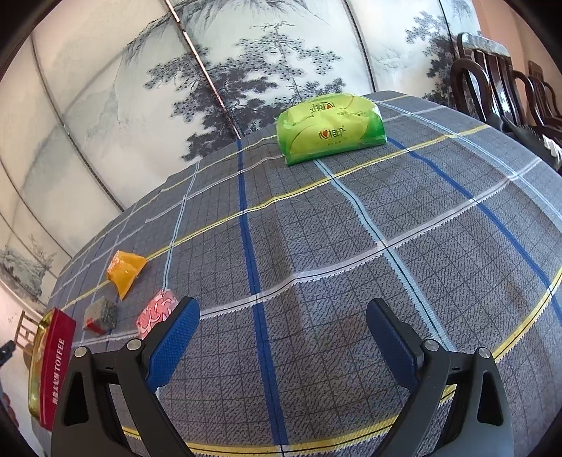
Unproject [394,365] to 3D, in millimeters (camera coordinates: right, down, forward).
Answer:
(45, 51, 67)

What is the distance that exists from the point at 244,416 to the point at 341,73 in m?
0.784

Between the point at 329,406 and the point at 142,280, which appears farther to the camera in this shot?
the point at 142,280

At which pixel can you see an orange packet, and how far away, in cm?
(126, 271), 22.2 cm

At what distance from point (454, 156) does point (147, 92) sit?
27.34 inches

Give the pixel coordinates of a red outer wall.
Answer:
[56,366]

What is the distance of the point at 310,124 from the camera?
235 millimetres

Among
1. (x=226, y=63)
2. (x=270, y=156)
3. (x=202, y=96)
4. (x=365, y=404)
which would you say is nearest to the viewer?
(x=365, y=404)

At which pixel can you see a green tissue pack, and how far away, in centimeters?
(330, 128), 22.9 centimeters

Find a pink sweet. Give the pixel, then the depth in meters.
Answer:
(158, 311), 0.148 meters

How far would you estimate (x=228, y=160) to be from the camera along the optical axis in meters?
0.382

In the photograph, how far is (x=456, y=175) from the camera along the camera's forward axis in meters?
0.160

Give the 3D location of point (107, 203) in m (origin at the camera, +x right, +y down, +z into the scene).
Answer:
(-0.642, -0.129, 0.596)

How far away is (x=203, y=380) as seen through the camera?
0.121 meters

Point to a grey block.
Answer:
[102, 313]

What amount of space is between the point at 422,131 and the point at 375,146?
0.292ft

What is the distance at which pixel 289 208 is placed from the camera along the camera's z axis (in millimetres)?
209

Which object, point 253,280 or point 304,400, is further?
point 253,280

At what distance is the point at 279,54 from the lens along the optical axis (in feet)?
1.452

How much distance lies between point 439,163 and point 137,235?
46.2 centimetres

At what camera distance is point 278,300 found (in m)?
0.148

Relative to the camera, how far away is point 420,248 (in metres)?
0.132
